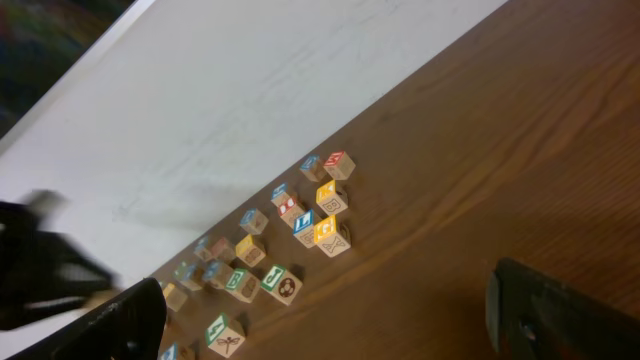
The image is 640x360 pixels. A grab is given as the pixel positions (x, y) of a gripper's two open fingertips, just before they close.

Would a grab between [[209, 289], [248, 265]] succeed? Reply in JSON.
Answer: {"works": false, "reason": "finger_hits_object"}

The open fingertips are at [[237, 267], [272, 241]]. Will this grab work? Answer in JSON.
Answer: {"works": true}

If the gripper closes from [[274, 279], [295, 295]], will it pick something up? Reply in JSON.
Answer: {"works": true}

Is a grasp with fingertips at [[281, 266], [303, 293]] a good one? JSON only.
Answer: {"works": true}

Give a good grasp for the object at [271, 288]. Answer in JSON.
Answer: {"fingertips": [[272, 306], [296, 268]]}

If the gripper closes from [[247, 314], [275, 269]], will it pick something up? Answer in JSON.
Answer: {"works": false, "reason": "misses"}

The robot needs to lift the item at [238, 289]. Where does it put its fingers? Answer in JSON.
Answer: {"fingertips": [[233, 310], [258, 267]]}

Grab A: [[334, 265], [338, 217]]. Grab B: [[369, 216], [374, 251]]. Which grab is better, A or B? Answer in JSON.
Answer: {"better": "A", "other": "misses"}

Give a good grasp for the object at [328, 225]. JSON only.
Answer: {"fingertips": [[315, 255], [357, 224]]}

